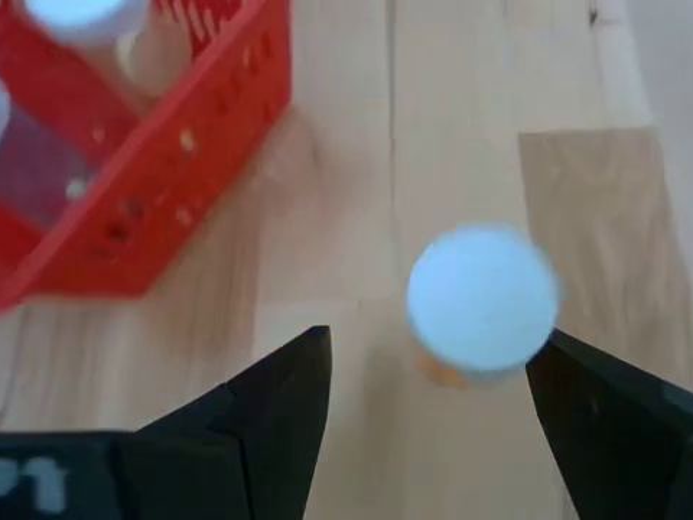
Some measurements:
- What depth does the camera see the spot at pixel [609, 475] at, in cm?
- 6.8 cm.
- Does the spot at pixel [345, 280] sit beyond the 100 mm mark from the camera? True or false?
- True.
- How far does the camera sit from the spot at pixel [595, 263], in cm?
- 13.5 cm.
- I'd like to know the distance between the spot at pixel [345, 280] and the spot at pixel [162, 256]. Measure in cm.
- 5.4 cm.
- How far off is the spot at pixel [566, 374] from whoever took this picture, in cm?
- 8.1 cm.
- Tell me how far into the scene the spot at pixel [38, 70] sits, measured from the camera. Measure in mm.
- 188 mm.
